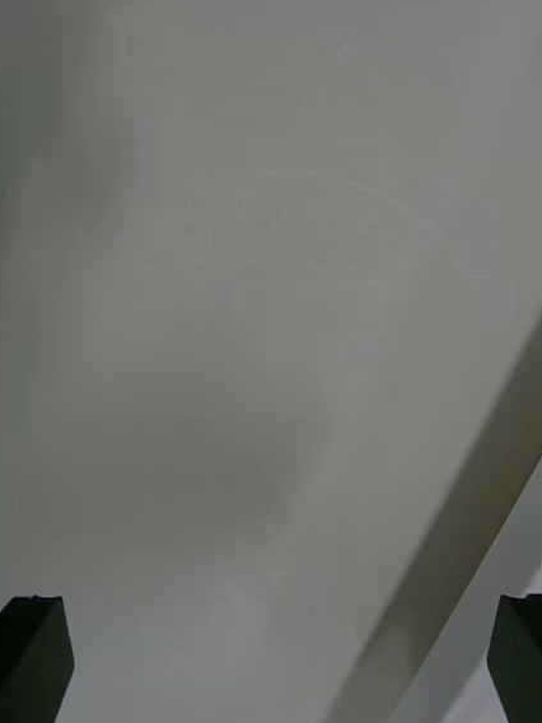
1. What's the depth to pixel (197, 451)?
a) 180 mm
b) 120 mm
a)
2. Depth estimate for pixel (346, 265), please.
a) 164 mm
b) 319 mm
a)
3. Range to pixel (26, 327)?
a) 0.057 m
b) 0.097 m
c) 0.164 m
c)
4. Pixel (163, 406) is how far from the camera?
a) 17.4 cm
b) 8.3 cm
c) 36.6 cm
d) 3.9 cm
a)
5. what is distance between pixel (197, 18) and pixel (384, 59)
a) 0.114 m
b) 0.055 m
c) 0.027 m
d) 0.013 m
b)
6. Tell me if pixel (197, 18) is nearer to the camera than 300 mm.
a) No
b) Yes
b)
